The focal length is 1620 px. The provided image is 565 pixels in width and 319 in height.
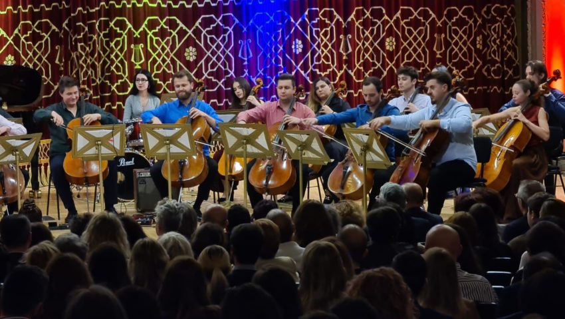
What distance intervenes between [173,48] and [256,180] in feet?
25.2

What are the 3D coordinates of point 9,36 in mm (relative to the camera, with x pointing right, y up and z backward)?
(-3551, 1600, -21099)

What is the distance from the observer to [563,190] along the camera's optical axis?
707 inches

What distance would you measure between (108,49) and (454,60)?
5.41 m

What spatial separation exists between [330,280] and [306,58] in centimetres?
1613

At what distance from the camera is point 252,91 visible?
17207 mm

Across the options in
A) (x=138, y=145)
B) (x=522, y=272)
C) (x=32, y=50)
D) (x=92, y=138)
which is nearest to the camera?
(x=522, y=272)

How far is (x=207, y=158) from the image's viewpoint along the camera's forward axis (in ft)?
50.7

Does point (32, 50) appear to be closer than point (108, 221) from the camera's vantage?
No

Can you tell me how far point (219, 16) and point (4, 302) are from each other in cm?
1632

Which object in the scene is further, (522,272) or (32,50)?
(32,50)

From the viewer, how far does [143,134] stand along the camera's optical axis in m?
13.7

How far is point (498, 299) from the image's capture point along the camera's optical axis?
751 cm

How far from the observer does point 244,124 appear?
13615 millimetres

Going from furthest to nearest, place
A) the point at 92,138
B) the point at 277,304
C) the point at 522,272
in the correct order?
the point at 92,138
the point at 522,272
the point at 277,304

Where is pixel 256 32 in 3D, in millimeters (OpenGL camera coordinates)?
(-354, 1757, -22439)

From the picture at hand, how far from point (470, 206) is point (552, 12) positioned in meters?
12.5

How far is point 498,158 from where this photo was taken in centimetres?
1443

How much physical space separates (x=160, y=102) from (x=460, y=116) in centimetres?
617

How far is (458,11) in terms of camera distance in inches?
936

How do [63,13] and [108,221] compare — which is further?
[63,13]

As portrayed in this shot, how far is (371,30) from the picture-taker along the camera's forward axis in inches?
916

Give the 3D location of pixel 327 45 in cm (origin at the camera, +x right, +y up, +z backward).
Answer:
(63, 161, -2291)
